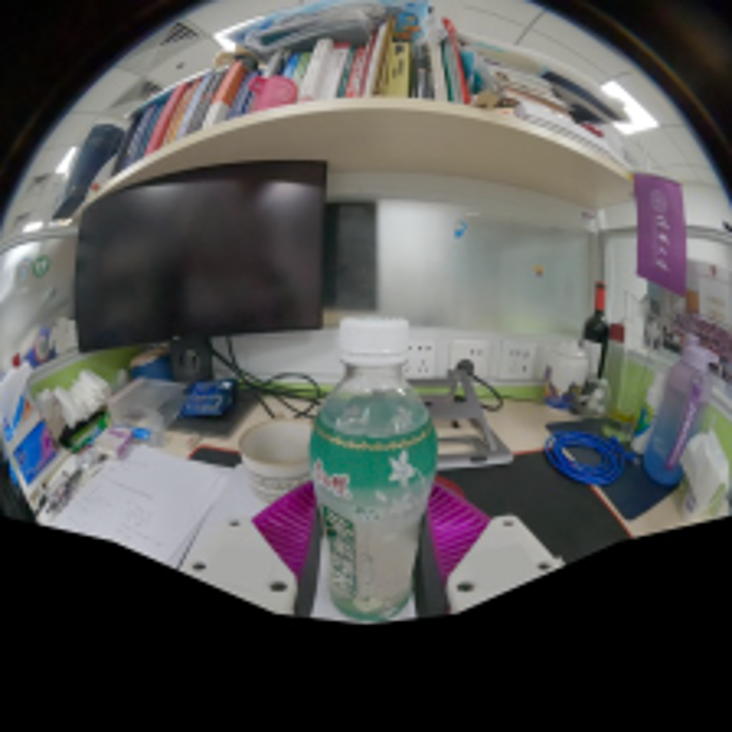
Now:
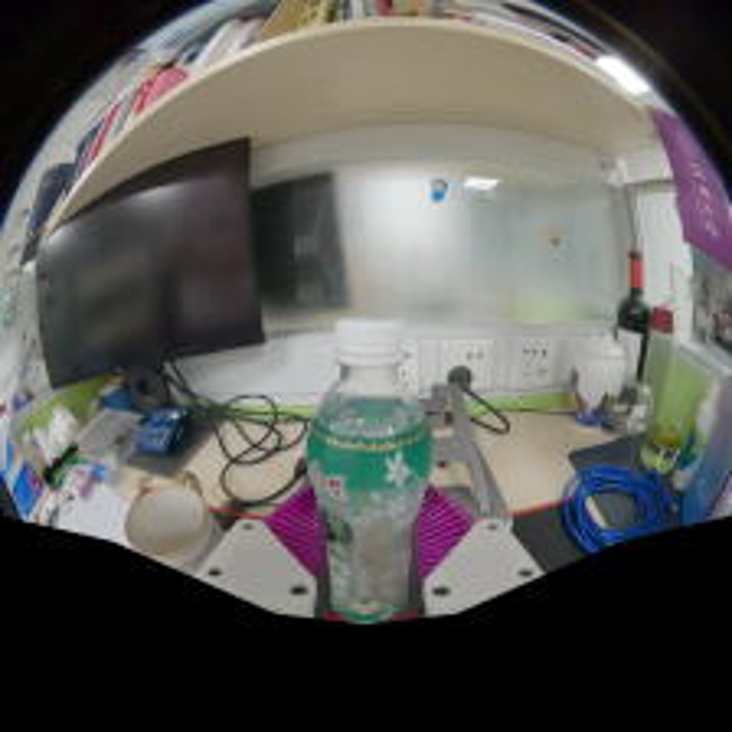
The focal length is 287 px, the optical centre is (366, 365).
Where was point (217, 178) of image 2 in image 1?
[297, 189]
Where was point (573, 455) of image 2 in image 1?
[549, 426]
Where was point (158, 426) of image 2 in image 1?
[208, 394]
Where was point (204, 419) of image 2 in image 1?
[248, 393]
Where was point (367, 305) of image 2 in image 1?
[395, 310]
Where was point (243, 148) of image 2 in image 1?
[322, 169]
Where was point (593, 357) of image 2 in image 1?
[563, 357]
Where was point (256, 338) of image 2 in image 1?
[313, 324]
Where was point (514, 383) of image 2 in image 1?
[503, 375]
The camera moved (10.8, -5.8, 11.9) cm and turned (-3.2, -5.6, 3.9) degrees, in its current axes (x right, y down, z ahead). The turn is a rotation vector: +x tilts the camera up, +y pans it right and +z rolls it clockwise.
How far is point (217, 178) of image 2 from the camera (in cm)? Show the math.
Same point in image 1: (297, 189)
Lens distortion: too large to triangulate
Depth by eye ≈ 29.1 cm
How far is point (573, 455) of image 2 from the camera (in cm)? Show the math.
Same point in image 1: (549, 426)
Lens distortion: too large to triangulate
Depth by eye ≈ 29.5 cm
